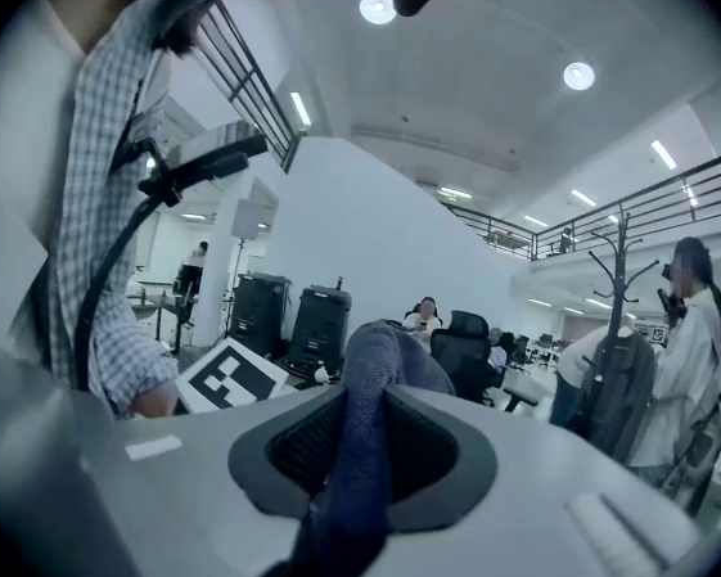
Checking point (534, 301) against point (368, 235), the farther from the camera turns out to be point (534, 301).
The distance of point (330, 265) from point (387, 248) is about 0.78m.
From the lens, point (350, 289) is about 2.53m away.
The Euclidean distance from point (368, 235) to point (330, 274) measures 0.72m.
